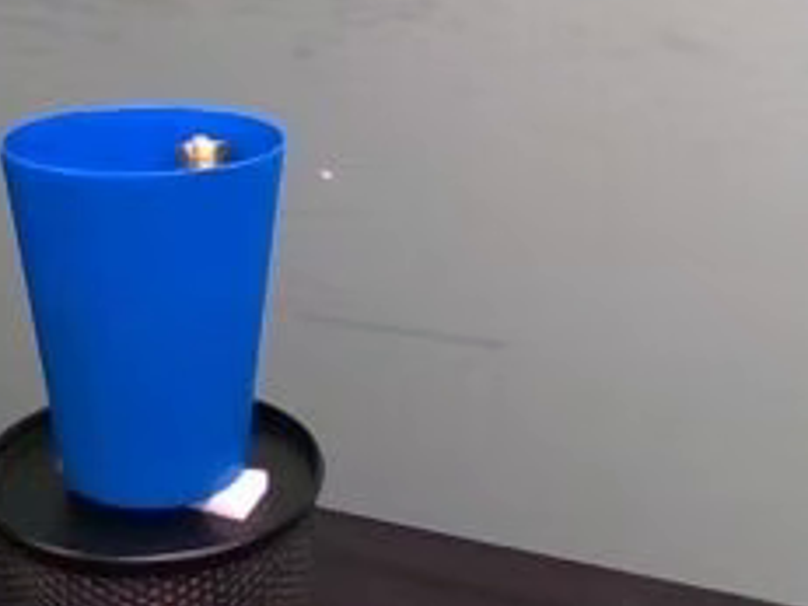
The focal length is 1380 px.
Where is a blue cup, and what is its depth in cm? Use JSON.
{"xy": [145, 250], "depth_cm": 28.0}
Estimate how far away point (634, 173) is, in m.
0.736
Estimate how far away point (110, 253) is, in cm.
28.1
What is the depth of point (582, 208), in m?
0.753
